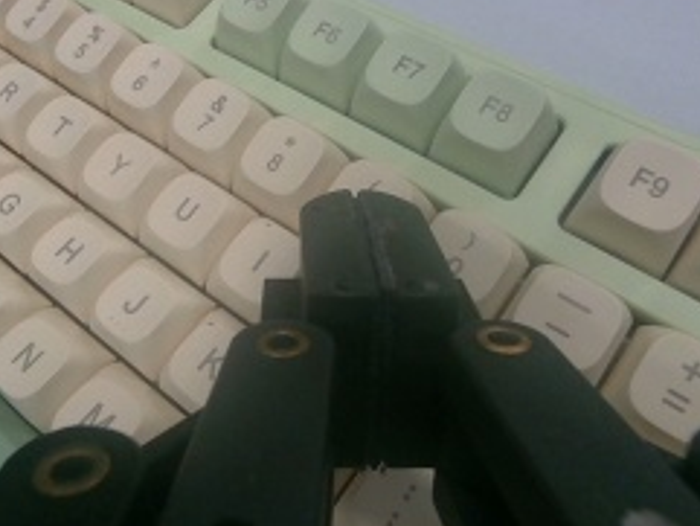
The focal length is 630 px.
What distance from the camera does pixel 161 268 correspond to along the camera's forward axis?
4.56 inches

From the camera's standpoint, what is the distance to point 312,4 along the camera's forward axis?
12.8 centimetres

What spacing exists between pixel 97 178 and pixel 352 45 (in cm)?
5.7

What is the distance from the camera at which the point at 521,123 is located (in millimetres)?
112

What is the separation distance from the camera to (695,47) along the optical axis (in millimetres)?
166

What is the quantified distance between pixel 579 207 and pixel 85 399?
90 millimetres

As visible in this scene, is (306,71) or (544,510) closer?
(544,510)

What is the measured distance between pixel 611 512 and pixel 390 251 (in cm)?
4.2

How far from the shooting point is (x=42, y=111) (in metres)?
0.131

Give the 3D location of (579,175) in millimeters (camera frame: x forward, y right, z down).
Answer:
(116, 41, -16)

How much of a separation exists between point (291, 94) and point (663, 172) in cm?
7.1

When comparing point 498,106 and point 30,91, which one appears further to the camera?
point 30,91

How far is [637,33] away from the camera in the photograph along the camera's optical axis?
0.559ft

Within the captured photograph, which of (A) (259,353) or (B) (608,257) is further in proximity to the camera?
(B) (608,257)

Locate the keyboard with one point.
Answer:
[132,175]

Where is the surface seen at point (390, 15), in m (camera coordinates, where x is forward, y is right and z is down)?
(0.134, 0.008, -0.052)

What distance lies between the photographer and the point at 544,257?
111 mm

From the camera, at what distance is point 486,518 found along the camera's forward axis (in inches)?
2.70
